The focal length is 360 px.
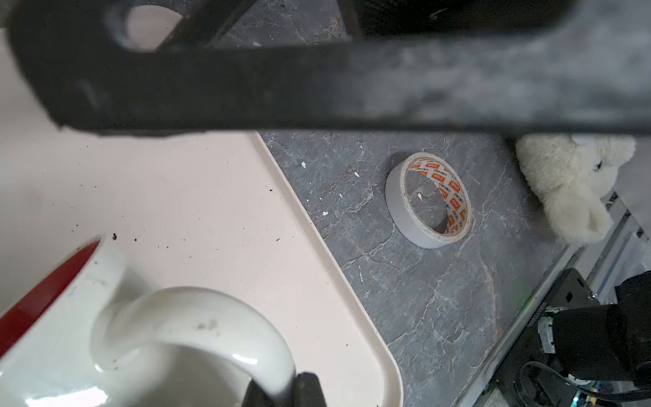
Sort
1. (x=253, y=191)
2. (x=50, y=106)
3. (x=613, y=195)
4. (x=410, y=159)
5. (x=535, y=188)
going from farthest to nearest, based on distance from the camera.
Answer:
(x=613, y=195) → (x=535, y=188) → (x=410, y=159) → (x=253, y=191) → (x=50, y=106)

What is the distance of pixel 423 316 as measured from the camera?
0.347m

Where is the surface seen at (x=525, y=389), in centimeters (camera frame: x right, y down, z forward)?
(17.9, 15.8, 35.5)

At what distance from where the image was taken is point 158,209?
0.256 m

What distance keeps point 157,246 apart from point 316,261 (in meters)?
0.128

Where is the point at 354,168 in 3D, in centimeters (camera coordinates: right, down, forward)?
(2.8, -3.4, 37.0)

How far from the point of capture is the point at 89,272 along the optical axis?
0.083 m

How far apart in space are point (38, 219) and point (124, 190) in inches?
2.17

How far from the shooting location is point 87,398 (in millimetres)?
76

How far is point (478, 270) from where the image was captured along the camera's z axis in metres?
0.403

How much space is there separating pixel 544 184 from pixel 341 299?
1.036 ft

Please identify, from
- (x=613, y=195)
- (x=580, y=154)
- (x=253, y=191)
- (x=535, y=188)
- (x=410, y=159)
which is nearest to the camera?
(x=253, y=191)

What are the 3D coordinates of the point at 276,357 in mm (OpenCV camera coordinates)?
(-11, 32, 80)

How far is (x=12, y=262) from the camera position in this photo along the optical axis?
202 millimetres

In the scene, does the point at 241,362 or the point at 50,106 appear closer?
the point at 50,106

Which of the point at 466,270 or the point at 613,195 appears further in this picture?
the point at 613,195

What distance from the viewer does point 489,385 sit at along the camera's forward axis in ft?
1.177

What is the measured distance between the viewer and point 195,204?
0.271 metres

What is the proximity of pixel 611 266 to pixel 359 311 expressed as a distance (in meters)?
0.412

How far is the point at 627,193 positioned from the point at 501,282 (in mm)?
339

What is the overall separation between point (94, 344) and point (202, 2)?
8.5cm

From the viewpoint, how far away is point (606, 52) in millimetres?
39

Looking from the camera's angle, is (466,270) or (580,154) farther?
(580,154)
